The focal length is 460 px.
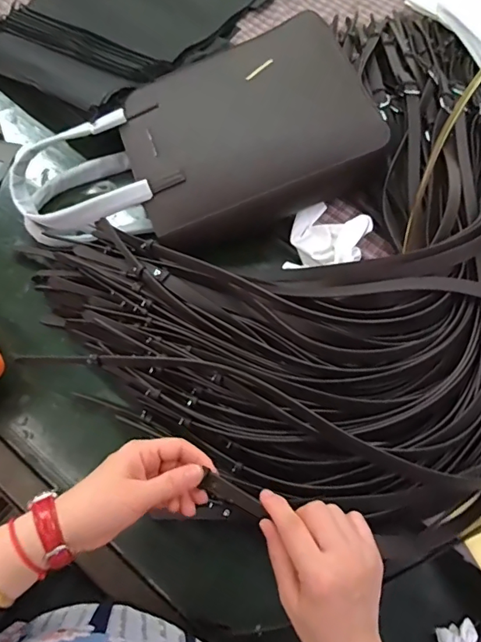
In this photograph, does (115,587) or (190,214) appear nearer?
(115,587)

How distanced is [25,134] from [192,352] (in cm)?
54.4

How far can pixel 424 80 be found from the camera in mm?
753

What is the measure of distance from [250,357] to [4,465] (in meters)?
0.351

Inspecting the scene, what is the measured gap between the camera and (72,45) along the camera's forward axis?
81.0cm

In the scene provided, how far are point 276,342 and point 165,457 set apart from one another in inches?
9.63

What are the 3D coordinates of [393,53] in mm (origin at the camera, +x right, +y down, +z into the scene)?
(284, -495, 819)

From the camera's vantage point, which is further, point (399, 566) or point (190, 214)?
point (190, 214)

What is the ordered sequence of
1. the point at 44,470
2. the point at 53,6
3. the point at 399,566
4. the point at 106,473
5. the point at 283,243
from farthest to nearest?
1. the point at 53,6
2. the point at 283,243
3. the point at 44,470
4. the point at 399,566
5. the point at 106,473

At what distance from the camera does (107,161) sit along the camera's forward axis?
79.2 centimetres

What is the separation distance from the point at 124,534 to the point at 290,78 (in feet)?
2.233

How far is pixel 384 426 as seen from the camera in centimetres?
53.2

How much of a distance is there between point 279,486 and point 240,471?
5.1cm

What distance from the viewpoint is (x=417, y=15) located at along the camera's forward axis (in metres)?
0.932

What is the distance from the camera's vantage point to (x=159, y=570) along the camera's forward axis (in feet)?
1.870

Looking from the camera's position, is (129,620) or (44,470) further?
(44,470)

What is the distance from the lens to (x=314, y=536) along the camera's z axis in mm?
358

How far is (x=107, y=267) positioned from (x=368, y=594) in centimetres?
52.0

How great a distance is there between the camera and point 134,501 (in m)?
0.395

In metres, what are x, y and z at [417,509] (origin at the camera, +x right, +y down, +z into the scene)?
(0.204, 0.216, 0.525)

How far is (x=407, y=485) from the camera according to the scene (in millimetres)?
522

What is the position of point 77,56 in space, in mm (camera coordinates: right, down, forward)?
(-284, -464, 804)

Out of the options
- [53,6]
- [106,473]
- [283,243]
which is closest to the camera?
[106,473]
